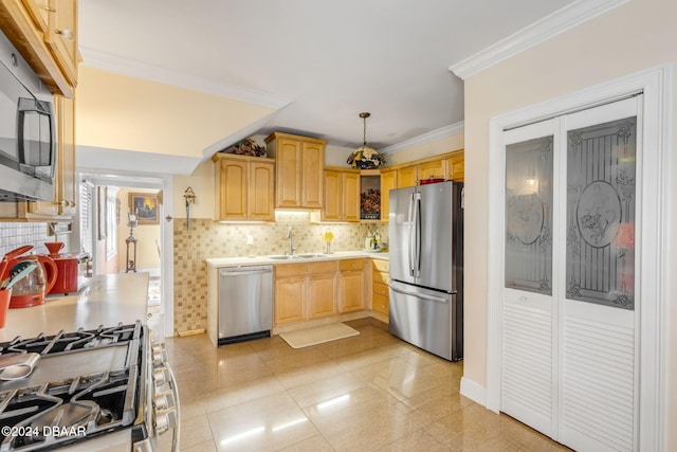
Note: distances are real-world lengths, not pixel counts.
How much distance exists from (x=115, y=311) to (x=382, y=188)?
12.6 ft

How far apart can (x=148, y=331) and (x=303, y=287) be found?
109 inches

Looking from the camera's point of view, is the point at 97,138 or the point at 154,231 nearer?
the point at 97,138

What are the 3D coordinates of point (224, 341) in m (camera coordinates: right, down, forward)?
(-1.32, 1.34, 3.60)

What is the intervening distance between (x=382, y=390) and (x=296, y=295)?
68.8 inches

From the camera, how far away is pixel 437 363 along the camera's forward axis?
312 centimetres

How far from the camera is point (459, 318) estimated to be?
321 centimetres

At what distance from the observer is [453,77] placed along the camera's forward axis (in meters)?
2.74

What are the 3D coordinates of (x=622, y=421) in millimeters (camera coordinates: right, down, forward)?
(1538, 1059, 1681)

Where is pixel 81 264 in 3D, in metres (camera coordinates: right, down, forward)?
(-1.84, 0.27, 2.23)

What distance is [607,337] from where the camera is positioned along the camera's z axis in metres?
1.73

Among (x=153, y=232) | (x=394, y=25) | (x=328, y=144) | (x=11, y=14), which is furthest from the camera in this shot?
(x=153, y=232)

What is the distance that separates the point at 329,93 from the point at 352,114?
2.07ft

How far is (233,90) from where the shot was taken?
9.34ft

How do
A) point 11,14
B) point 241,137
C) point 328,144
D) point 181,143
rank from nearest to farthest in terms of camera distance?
point 11,14, point 181,143, point 241,137, point 328,144

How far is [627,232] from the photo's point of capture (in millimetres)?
1679

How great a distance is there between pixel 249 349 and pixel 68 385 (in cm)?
277

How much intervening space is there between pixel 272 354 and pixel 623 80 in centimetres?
351

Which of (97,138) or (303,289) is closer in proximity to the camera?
(97,138)

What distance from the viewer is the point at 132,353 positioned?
107 cm

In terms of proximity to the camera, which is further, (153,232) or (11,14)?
(153,232)

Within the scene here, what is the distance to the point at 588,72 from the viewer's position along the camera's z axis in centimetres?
180

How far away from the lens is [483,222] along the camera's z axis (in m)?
2.36
